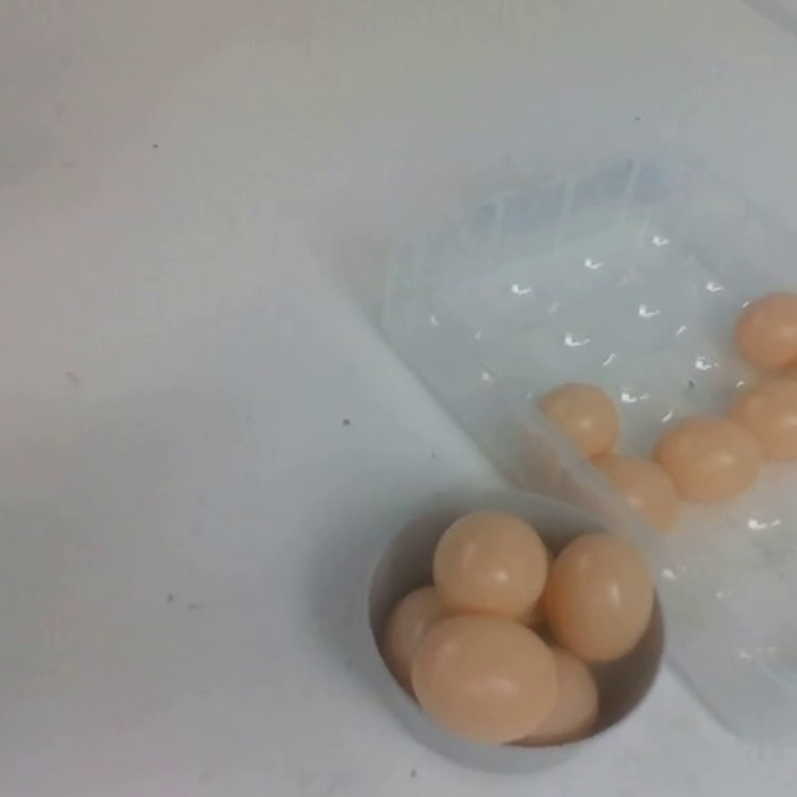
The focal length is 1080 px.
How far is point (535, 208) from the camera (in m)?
0.636
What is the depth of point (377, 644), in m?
0.425
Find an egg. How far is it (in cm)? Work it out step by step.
Position in the image: (485, 674)
Edges: (411, 679), (556, 679)
Size in pixels = 556 - 411 = 145 px
Real size ≈ 5.4 cm
Distance from the camera = focal length × real size / size in pixels = 1080 × 5.4 / 145 = 40.2 cm
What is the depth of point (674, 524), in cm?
50.9
